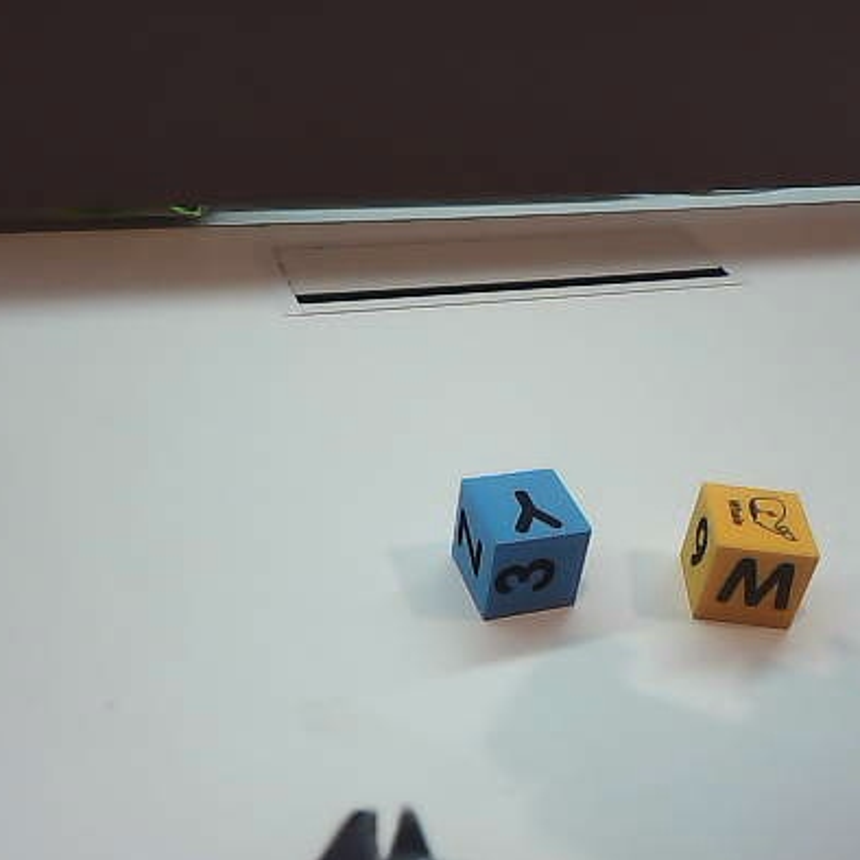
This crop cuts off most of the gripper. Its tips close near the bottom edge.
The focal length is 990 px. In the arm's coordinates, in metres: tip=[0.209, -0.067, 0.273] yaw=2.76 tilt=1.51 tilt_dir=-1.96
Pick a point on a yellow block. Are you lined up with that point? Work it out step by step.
Yellow block: pixel (747, 553)
Spot straight below the gripper: below the picture
Error right in the picture: about 0.152 m
Error up in the picture: about 0.317 m
Picture right, in the arm's axes = (cos(yaw), sin(yaw)) = (cos(2.76), sin(2.76)) = (-0.928, 0.372)
Picture up, in the arm's axes = (-sin(yaw), cos(yaw)) = (-0.372, -0.928)
Move = error right * picture right + error up * picture up = 0.152 * (-0.928, 0.372) + 0.317 * (-0.372, -0.928) = (-0.259, -0.238) m
Target = tip + move = (0.209, -0.067) + (-0.259, -0.238) = (-0.050, -0.305) m
Length of the move = sqrt((-0.259)^2 + (-0.238)^2) = 0.352 m
Lined up (within 0.02 m)? 0.352 >= 0.02, so no
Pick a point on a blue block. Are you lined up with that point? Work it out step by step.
Blue block: pixel (522, 546)
Spot straight below the gripper: below the picture
Error right in the picture: about 0.043 m
Error up in the picture: about 0.307 m
Picture right, in the arm's axes = (cos(yaw), sin(yaw)) = (cos(2.76), sin(2.76)) = (-0.928, 0.372)
Picture up, in the arm's axes = (-sin(yaw), cos(yaw)) = (-0.372, -0.928)
Move = error right * picture right + error up * picture up = 0.043 * (-0.928, 0.372) + 0.307 * (-0.372, -0.928) = (-0.154, -0.269) m
Target = tip + move = (0.209, -0.067) + (-0.154, -0.269) = (0.055, -0.336) m
Length of the move = sqrt((-0.154)^2 + (-0.269)^2) = 0.310 m
Lined up (within 0.02 m)? 0.310 >= 0.02, so no
